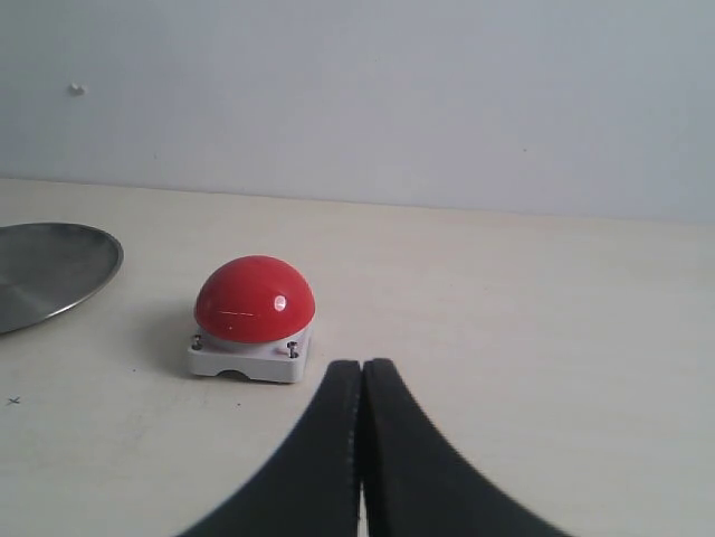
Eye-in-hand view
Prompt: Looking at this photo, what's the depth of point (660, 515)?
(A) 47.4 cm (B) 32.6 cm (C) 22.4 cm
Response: B

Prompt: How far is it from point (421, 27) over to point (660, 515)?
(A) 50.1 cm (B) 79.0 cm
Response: A

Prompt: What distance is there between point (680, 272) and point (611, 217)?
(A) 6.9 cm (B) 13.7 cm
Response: B

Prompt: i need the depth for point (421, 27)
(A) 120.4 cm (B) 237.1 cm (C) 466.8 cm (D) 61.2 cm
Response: D

